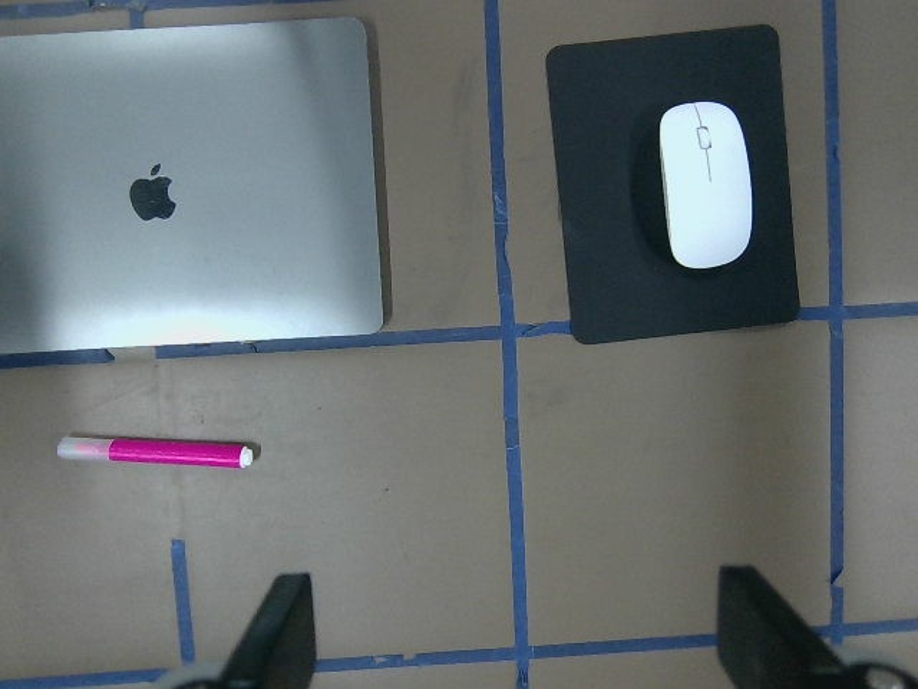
(1) Distance the end effector must still advance to draw even with the white mouse?
Solution: Around 298 millimeters
(2) How much space is there between your fingertips and the magenta pen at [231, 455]?
Solution: Around 346 millimeters
(3) From the wrist camera view, is the white mouse on the gripper's left side? Return a boolean.
Solution: False
